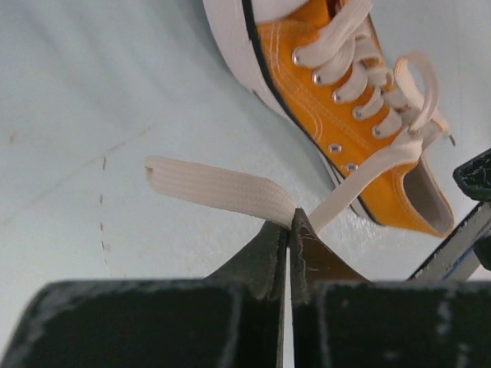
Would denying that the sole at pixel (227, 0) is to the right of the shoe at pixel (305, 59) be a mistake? no
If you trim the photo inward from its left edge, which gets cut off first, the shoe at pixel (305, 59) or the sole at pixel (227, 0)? the sole
